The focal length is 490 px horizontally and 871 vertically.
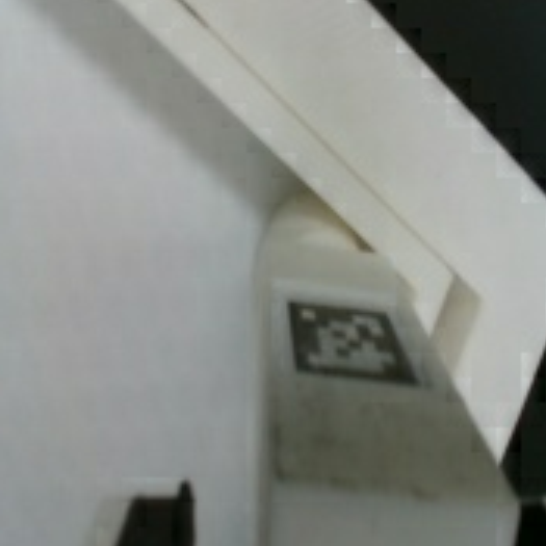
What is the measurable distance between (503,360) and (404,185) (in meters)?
0.040

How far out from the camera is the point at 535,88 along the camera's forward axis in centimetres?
14.4

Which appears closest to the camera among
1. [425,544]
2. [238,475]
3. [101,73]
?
[425,544]

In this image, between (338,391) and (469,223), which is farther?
(469,223)

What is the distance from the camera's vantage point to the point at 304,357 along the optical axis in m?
0.081

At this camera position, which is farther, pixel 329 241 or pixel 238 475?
pixel 238 475

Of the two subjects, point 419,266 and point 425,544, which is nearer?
point 425,544

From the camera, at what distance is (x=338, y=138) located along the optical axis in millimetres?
116

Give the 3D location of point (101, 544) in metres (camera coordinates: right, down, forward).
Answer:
(-0.026, 0.023, 0.077)

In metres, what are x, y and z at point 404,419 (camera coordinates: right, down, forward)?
(0.019, 0.012, 0.070)

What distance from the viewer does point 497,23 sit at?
5.53 inches

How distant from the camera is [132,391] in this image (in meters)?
0.155

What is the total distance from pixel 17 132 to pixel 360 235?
0.313ft

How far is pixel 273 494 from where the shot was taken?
58 mm

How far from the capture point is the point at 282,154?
116 mm

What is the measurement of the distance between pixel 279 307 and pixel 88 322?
79 millimetres

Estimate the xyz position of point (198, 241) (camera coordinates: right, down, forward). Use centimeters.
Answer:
(-2.2, -0.5, 14.7)

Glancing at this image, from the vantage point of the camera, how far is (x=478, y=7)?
140 mm

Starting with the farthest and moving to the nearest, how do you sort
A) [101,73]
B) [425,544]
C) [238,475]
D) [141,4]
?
[238,475], [101,73], [141,4], [425,544]

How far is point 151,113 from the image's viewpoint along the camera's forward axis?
5.52 inches

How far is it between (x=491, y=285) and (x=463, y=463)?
0.227 ft

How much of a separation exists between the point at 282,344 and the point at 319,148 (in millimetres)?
41

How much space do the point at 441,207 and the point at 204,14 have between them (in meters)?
0.062
